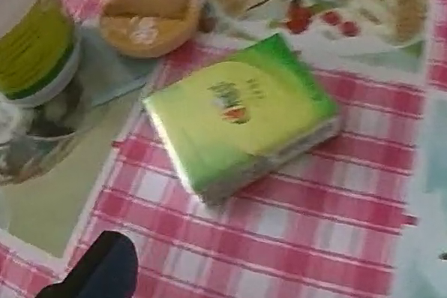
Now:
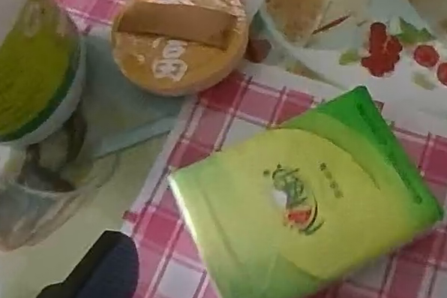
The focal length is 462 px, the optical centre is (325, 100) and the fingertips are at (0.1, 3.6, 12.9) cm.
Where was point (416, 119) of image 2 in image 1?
[324, 60]
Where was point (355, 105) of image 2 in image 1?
[274, 46]
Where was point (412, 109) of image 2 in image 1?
[320, 53]
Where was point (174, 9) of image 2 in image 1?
out of view
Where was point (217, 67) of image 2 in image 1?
[179, 31]
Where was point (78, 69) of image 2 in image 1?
[75, 46]
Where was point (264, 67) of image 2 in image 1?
[212, 35]
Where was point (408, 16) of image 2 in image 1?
out of view
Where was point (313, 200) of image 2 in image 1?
[244, 102]
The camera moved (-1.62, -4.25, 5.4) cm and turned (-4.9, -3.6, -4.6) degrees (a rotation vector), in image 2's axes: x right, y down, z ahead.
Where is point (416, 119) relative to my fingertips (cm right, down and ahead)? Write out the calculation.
Match in image 1: (324, 60)
Lens distortion: small
With the camera's turn undone = (324, 60) rotated by (4.9, 3.6, 4.6) degrees = (358, 21)
Shift in y = 21 - 119 = -98 px
Pixels from centre = 21 - 100 = -79 px
Depth = (focal length × move down - pixels from centre × move ahead) / shift = (462 × (-4.25) - (-79) × 5.4) / (-98) = (-1963.5 - (-426.6)) / (-98) = -1536.9 / (-98) = 15.7 cm
Right of the camera = (x - centre x) × depth / focal length = (416 - 325) × 15.7 / 462 = 3.1 cm
Down from the camera = (y - centre y) × depth / focal length = (119 - 100) × 15.7 / 462 = 0.6 cm
Offset = (right, down, depth) - fingertips = (3.1, 0.6, 15.7) - (0.1, 3.6, 12.9) = (3.0, -3.0, 2.8) cm
Would closing now pinch that exact spot? no
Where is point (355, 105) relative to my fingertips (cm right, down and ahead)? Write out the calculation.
Match in image 1: (274, 46)
Lens distortion: small
With the camera's turn undone = (274, 46) rotated by (4.9, 3.6, 4.6) degrees = (309, 3)
Shift in y = 3 - 105 = -102 px
Pixels from centre = 3 - 100 = -97 px
Depth = (focal length × move down - pixels from centre × move ahead) / shift = (462 × (-4.25) - (-97) × 5.4) / (-102) = (-1963.5 - (-523.8)) / (-102) = -1439.7 / (-102) = 14.1 cm
Right of the camera = (x - centre x) × depth / focal length = (355 - 325) × 14.1 / 462 = 0.9 cm
Down from the camera = (y - centre y) × depth / focal length = (105 - 100) × 14.1 / 462 = 0.2 cm
Offset = (right, down, depth) - fingertips = (0.9, 0.2, 14.1) - (0.1, 3.6, 12.9) = (0.8, -3.4, 1.2) cm
Would closing now pinch that exact spot? no
